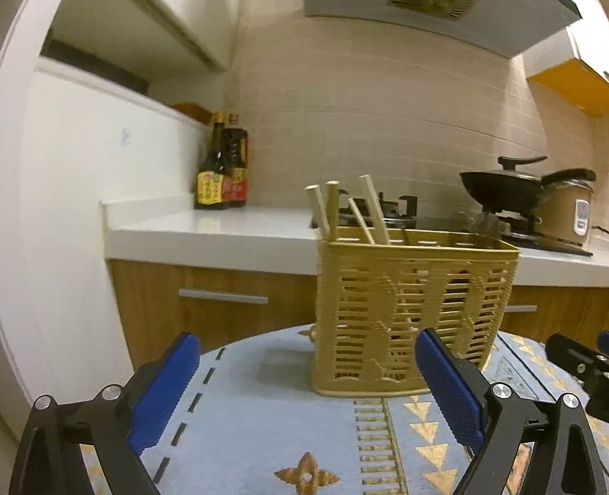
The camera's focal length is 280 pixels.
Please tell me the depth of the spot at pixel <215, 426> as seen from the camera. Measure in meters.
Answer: About 0.191 m
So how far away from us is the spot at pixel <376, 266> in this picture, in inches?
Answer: About 7.9 in
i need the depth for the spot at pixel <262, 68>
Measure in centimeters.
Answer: About 86.3 cm
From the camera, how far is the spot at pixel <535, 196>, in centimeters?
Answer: About 53.0 cm
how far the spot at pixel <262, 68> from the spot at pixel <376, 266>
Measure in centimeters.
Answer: About 96.3 cm
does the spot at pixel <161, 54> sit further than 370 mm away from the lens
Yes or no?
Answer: Yes
